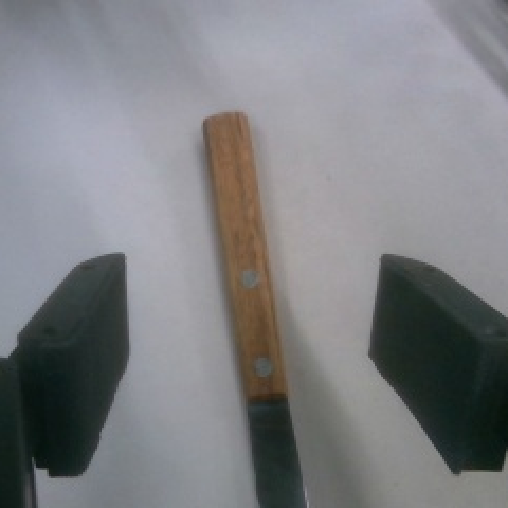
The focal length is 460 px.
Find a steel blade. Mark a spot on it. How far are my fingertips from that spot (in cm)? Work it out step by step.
Where the fingertips would meet: pixel (245, 281), depth ≈ 11.2 cm
Steel blade: pixel (278, 454), depth ≈ 13.3 cm
Forward = object depth − fingertip depth = 13.3 − 11.2 = 2.1 cm
Right of the fingertips ≈ 1.1 cm
Down from the fingertips ≈ 5.2 cm
Total distance = √(forward² + right² + down²) = √(2.1² + 1.1² + 5.2²) = 5.7 cm
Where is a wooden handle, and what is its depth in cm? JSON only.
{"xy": [242, 244], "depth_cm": 14.6}
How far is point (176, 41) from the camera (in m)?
0.192
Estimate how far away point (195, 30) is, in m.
0.193
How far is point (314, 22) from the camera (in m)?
0.188
